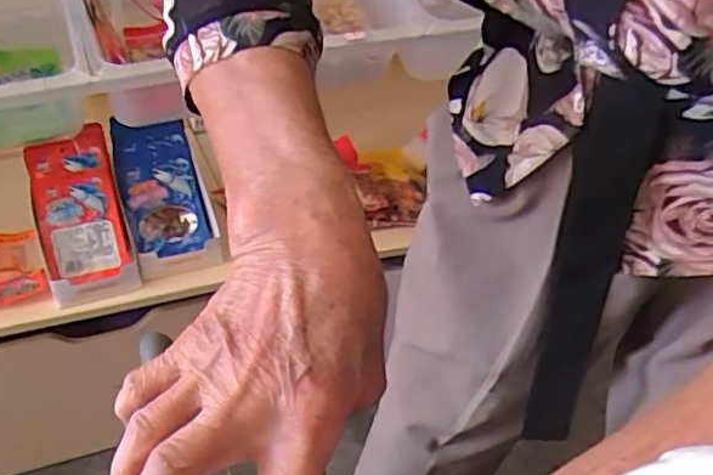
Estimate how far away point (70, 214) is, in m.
0.974
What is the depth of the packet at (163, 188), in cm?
104.4
